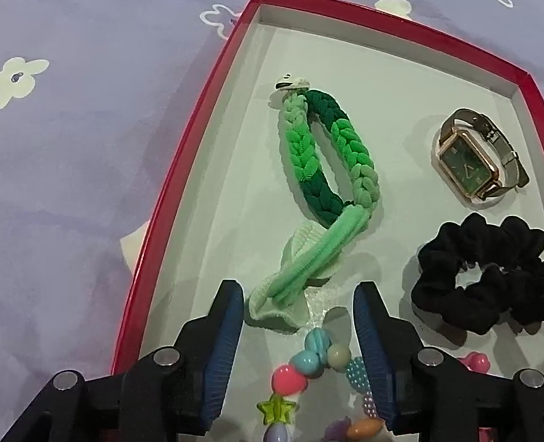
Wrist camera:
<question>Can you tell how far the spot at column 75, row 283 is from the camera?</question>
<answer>About 12.5 centimetres.</answer>
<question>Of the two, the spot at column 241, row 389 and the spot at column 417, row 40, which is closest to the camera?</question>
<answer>The spot at column 241, row 389 is closer to the camera.</answer>
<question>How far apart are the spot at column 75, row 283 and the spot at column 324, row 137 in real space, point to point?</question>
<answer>Close to 13.5 centimetres.</answer>
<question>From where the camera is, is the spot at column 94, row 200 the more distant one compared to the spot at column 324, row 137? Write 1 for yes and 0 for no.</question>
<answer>0</answer>
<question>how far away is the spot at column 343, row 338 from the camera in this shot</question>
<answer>Roughly 13.2 centimetres.</answer>
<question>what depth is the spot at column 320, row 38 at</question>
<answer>It's roughly 21.0 centimetres from the lens.</answer>
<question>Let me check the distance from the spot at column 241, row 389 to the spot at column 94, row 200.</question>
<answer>It comes to 9.9 centimetres.</answer>
